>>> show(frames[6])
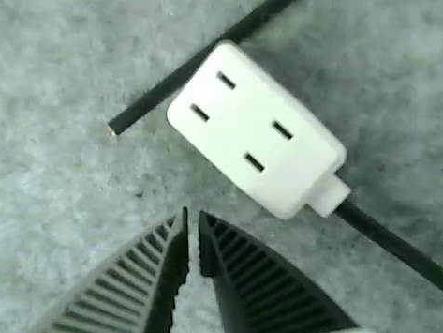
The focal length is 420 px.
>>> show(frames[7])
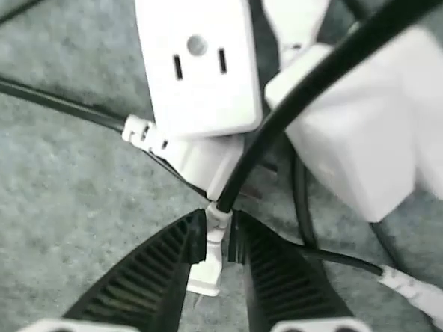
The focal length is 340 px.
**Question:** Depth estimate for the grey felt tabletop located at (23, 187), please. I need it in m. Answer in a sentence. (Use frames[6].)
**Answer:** The camera is 0.163 meters from the grey felt tabletop located at (23, 187).

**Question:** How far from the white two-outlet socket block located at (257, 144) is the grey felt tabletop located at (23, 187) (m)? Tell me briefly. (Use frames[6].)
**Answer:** Best guess: 0.096 meters.

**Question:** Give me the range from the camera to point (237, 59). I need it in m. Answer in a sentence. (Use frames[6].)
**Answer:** It's about 0.119 meters away.

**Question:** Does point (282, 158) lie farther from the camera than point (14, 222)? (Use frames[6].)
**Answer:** no

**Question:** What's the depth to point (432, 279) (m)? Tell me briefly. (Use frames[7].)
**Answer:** Maybe 0.142 meters.

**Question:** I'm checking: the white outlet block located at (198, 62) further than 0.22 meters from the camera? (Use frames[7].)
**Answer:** no

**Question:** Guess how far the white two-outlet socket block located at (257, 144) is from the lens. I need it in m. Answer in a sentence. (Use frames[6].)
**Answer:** It's about 0.119 meters away.

